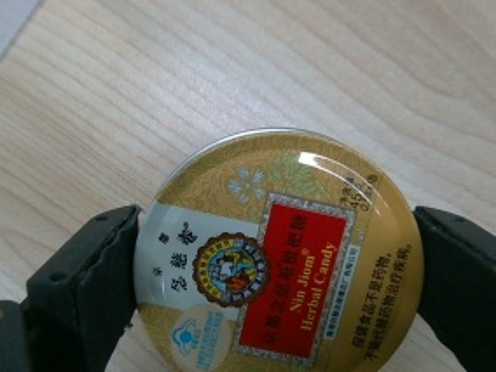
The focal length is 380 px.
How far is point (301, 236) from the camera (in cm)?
8.4
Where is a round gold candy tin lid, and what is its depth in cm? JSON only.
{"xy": [280, 250], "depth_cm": 8.4}
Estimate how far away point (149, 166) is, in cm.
13.0
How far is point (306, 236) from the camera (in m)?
0.08
